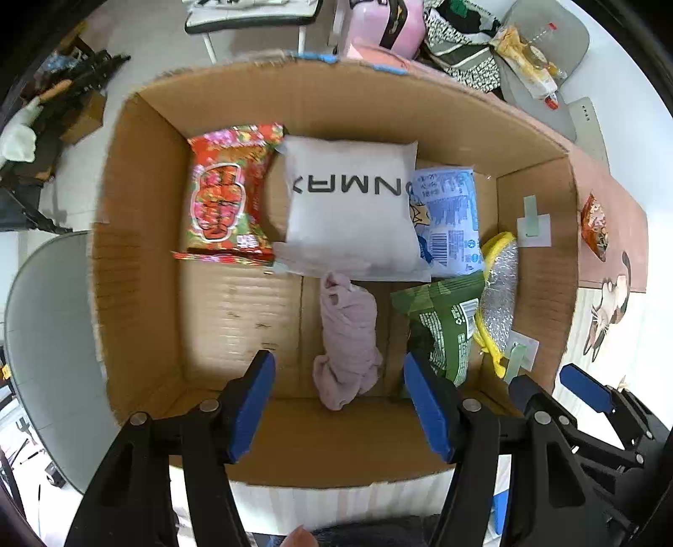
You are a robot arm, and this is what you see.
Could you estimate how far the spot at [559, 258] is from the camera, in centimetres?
14.9 centimetres
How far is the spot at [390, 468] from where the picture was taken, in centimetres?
13.7 centimetres
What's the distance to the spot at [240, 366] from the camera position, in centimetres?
21.0 centimetres
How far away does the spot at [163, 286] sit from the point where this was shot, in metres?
0.173 metres
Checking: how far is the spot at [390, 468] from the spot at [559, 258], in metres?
0.202 metres
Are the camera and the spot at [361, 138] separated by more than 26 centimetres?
No
